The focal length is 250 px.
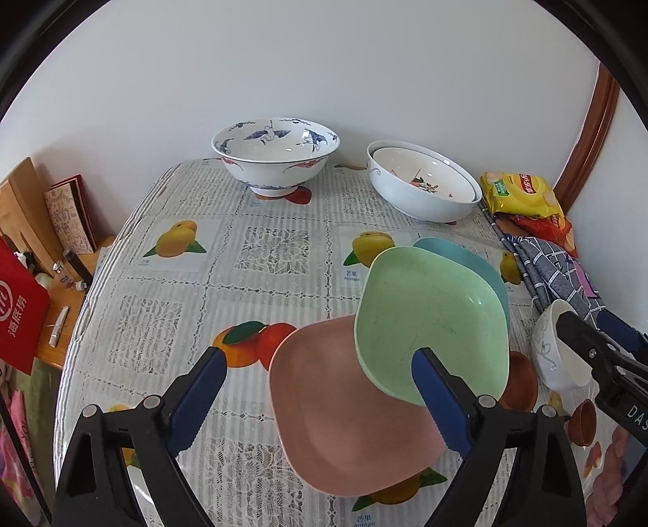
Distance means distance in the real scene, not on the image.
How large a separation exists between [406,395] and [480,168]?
539 millimetres

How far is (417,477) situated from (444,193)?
16.64 inches

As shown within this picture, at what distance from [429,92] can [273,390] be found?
508mm

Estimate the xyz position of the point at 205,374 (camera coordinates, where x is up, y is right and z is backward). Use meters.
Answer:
(-0.035, -0.043, -0.083)

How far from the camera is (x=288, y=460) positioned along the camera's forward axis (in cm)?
13.4

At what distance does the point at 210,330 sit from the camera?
214 millimetres

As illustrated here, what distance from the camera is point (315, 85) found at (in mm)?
325

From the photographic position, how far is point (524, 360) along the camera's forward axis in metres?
0.19

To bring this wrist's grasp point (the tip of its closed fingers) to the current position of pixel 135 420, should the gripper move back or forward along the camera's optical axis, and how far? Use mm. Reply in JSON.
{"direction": "back", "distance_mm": 78}

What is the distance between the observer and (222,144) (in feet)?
0.99

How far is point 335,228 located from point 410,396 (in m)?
0.23

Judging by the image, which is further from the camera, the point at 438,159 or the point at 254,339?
the point at 438,159

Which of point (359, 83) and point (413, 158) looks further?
point (413, 158)

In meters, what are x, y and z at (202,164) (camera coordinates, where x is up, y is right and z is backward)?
(0.219, -0.218, -0.390)

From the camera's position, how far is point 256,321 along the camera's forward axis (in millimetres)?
227

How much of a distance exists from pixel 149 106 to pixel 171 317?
1.368ft

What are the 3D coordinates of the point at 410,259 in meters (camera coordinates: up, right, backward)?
(0.021, 0.083, -0.219)

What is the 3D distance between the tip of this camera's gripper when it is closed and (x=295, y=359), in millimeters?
71

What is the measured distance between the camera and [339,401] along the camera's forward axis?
18.5 centimetres

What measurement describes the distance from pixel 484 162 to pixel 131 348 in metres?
0.69

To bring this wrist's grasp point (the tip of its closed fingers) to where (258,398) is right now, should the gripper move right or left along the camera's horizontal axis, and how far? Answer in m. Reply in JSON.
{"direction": "left", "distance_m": 0.050}

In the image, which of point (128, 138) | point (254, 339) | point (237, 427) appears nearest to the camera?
point (237, 427)

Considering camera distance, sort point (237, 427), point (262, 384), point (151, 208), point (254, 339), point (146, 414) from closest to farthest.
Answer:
1. point (146, 414)
2. point (237, 427)
3. point (262, 384)
4. point (254, 339)
5. point (151, 208)

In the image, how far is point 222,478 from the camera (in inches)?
5.43

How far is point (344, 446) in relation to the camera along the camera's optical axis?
0.17 m

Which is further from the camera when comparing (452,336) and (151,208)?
(151,208)

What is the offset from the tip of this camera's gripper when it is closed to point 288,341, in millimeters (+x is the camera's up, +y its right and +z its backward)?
(-11, -24, -59)
